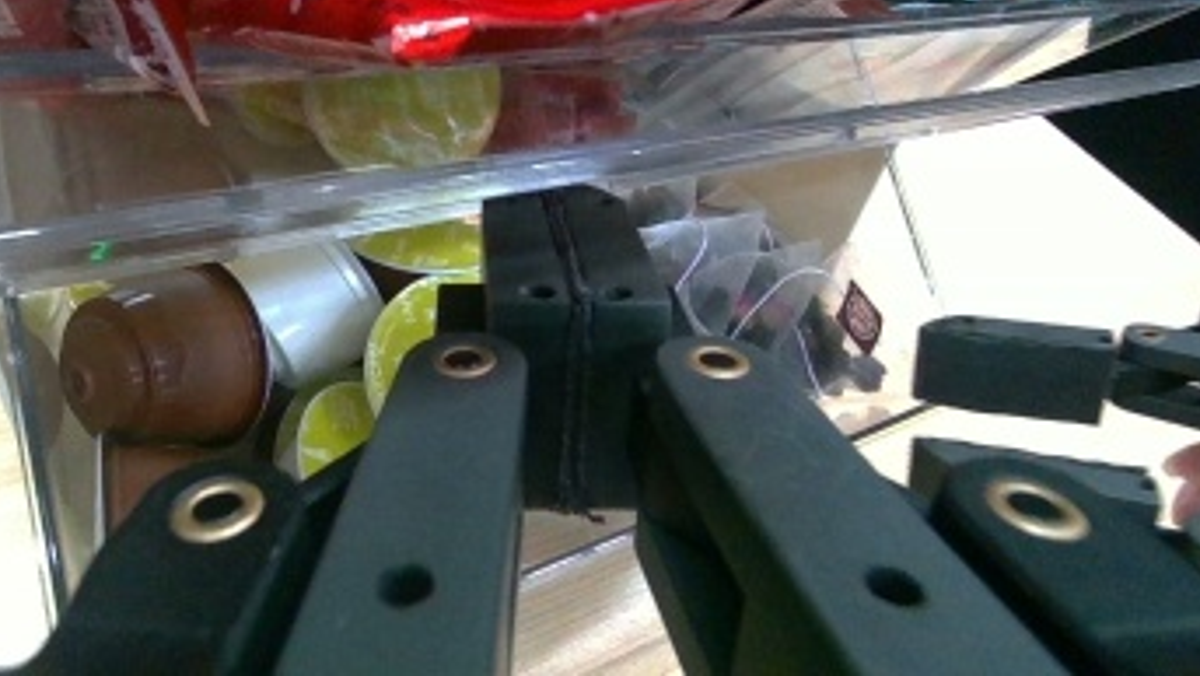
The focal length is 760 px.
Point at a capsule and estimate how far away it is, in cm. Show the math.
Pixel: (173, 352)
Opposite edges: (61, 355), (264, 355)
Size in pixels = 264 - 61 = 203 px
Real size: about 4.5 cm
Distance = focal length * real size / size in pixels = 760 * 4.5 / 203 = 16.8 cm
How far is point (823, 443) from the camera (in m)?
0.063
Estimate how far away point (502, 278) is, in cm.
9.1
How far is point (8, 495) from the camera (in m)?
0.230
